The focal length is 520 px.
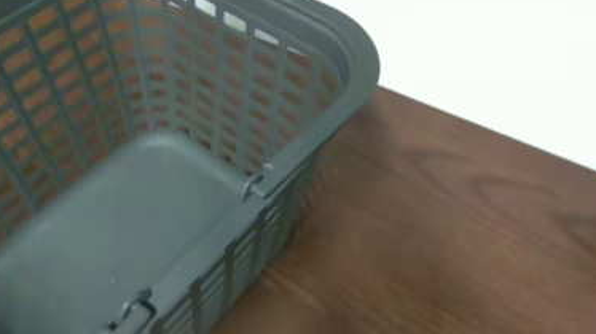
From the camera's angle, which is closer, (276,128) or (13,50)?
(13,50)

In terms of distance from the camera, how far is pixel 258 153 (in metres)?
0.56

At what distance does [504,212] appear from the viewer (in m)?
0.65

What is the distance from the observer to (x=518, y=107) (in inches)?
27.28

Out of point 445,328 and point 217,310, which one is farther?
point 445,328

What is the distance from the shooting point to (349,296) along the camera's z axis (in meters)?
0.57

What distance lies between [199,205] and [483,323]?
1.107 feet

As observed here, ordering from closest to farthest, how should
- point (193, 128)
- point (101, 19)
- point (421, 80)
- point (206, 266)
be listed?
point (206, 266) → point (101, 19) → point (193, 128) → point (421, 80)

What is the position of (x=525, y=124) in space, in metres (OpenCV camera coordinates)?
(0.299, -0.055, 0.707)

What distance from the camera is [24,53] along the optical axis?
17.67 inches

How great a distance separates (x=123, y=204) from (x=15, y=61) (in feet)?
0.65

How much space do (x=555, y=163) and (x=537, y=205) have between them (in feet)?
0.27

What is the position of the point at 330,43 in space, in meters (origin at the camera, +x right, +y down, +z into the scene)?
(0.024, -0.094, 0.402)

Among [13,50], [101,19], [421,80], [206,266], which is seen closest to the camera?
[206,266]

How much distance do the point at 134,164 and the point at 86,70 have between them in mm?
136

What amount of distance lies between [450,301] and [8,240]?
0.48 metres

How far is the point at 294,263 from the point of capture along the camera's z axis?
0.58 meters

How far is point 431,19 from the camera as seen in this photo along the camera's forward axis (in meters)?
0.66

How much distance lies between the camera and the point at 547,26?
604 millimetres

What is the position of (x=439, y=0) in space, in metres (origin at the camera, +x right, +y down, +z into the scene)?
(0.167, -0.199, 0.638)

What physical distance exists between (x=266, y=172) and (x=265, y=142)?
0.747 feet

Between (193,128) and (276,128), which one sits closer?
(276,128)

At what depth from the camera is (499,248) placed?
62.0 cm
